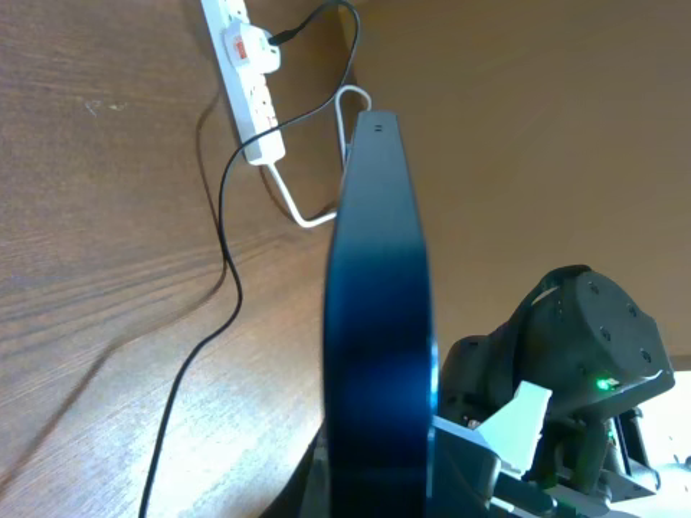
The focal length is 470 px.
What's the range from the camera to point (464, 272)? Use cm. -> Around 91.1 centimeters.
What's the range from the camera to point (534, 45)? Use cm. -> Around 76.6 centimeters.
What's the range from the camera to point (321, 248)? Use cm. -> Around 69.2 centimeters.
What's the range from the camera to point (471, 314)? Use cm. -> Around 92.6 centimeters.
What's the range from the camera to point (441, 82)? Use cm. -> Around 84.4 centimeters.
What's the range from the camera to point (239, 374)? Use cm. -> Around 49.1 centimeters.
